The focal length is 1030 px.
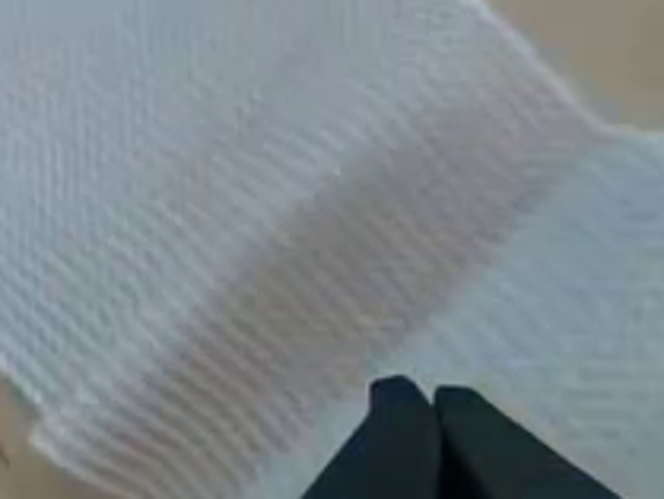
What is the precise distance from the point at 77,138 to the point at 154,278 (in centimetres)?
3.3

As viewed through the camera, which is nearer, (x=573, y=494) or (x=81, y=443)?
(x=573, y=494)

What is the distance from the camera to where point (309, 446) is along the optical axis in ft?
0.56

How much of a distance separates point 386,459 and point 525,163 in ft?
0.31

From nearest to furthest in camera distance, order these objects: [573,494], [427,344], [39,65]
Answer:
[573,494] < [427,344] < [39,65]

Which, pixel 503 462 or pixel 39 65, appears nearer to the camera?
pixel 503 462

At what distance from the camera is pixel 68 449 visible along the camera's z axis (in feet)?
0.59

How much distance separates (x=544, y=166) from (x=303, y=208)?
41 mm

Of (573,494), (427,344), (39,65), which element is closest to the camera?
(573,494)

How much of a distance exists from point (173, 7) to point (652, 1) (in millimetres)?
87

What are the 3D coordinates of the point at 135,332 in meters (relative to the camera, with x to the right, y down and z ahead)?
(-0.034, 0.014, 0.181)

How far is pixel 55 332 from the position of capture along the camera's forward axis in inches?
7.34

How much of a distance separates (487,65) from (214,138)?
0.163ft

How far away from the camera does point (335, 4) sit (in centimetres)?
18.5

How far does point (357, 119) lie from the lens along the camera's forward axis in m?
0.18

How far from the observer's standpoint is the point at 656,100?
0.17 m

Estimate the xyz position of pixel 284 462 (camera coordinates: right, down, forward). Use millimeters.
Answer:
(-8, 35, 172)

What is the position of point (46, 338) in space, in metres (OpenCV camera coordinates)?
(-0.051, 0.016, 0.187)

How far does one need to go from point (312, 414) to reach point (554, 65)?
0.07m

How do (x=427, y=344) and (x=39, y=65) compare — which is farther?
(x=39, y=65)

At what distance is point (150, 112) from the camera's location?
0.626 ft

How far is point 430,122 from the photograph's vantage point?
0.568ft

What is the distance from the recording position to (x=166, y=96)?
19.1cm
